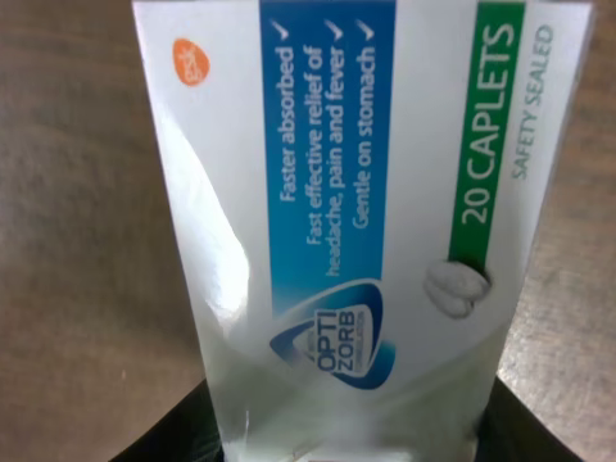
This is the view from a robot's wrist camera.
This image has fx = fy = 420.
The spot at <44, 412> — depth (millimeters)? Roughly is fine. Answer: 109 millimetres
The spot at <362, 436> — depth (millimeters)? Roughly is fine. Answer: 67 millimetres
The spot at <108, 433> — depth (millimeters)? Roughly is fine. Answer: 110 millimetres
